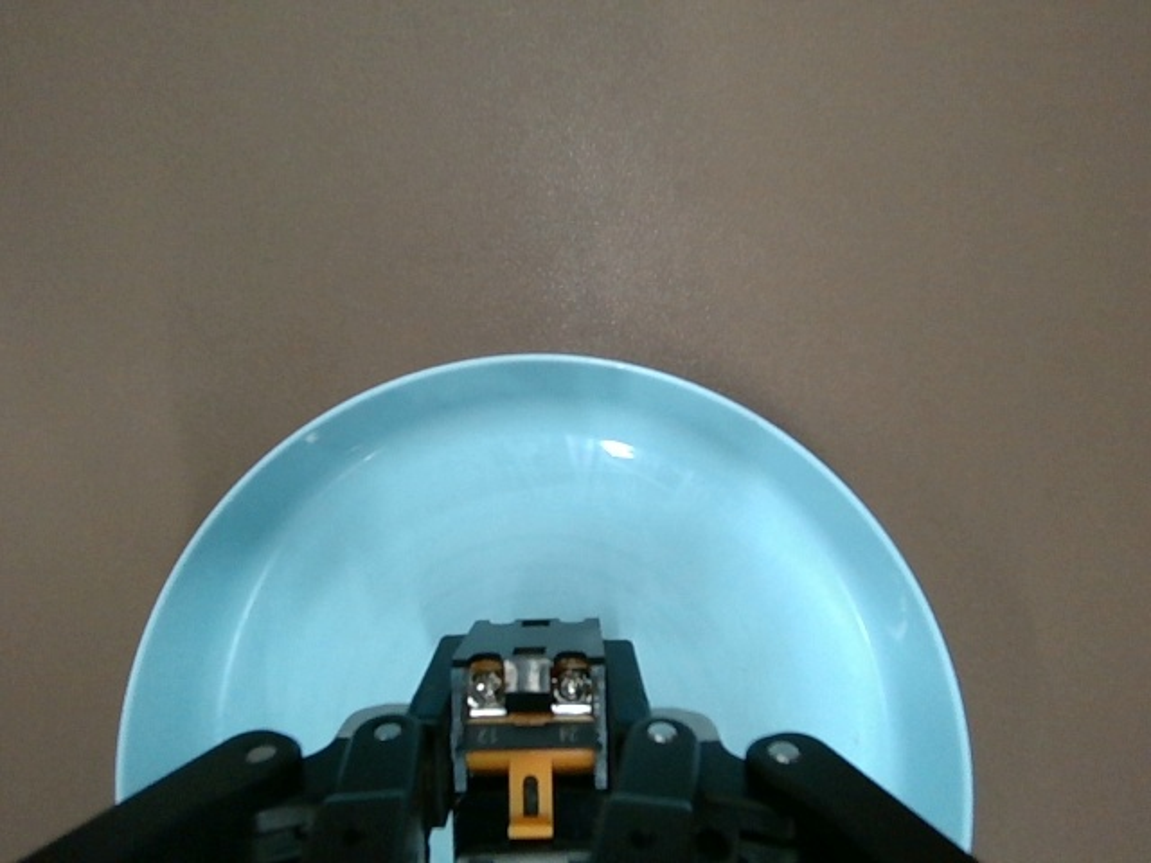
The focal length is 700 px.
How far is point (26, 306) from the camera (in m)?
0.18
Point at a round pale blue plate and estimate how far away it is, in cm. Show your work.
Position in the image: (500, 486)
Edges: (177, 566), (928, 610)
Apparent size = sqrt((928 - 177)^2 + (610 - 566)^2) = 752 px
Actual size: about 16.5 cm
Depth = focal length * actual size / apparent size = 700 * 16.5 / 752 = 15.4 cm
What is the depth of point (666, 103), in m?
0.18
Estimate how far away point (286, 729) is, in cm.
16.8
